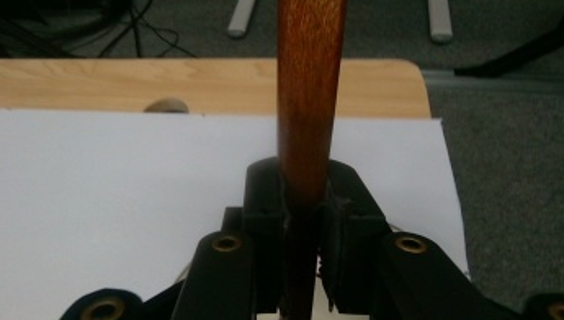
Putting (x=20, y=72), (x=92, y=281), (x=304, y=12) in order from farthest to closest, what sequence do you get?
(x=20, y=72) → (x=92, y=281) → (x=304, y=12)

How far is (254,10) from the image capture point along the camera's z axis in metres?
1.52

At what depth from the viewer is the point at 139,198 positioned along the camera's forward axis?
0.27 meters

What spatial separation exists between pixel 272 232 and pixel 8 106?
42.6 cm

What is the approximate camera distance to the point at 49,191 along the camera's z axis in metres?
0.28

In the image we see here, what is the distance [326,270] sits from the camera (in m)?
0.08

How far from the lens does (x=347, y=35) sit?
1.40 meters

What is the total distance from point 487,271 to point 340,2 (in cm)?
100.4

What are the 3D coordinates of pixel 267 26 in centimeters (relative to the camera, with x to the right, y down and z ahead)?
(-6.1, -53.9, 145.6)

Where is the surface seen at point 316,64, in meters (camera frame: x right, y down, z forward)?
(0.007, -0.019, 0.074)

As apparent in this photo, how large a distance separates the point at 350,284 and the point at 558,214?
44.91 inches

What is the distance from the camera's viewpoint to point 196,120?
0.32m

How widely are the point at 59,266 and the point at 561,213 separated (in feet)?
3.78

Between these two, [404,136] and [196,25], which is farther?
[196,25]

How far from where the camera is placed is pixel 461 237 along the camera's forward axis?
0.801 feet

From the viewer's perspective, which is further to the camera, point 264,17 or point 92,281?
point 264,17

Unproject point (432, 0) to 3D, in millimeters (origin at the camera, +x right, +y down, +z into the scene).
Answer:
(581, -617, 1426)

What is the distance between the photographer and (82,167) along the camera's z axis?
0.29 metres

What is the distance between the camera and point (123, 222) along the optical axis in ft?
0.86

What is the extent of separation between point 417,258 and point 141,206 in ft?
0.80

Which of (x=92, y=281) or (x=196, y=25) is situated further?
(x=196, y=25)

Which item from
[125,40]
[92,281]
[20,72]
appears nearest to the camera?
[92,281]
